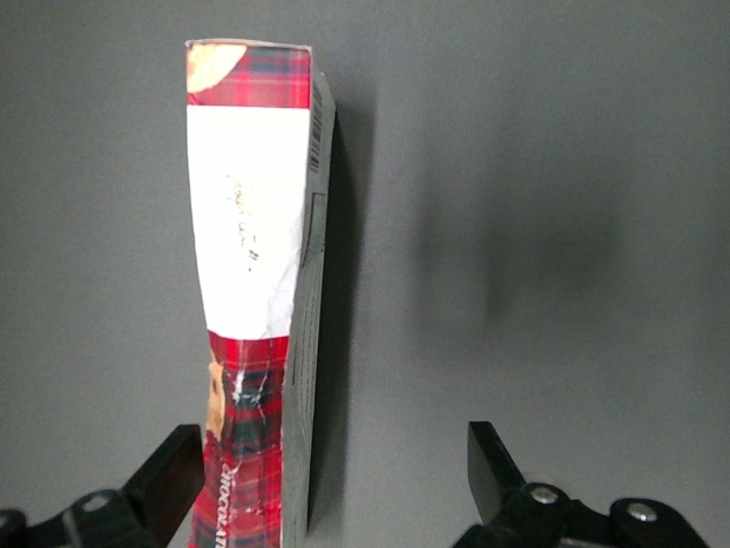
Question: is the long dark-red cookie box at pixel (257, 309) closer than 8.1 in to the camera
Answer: Yes.

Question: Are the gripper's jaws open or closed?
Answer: Open

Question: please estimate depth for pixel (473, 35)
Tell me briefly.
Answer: 8.3 in or so.

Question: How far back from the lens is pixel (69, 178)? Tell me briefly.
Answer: 9.3 in or so.

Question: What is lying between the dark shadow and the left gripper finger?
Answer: A red plaid and white box

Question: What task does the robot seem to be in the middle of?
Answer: Reaching to pick something up

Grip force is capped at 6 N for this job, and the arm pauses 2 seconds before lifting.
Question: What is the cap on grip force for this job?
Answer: The grip force is capped at 6 N.

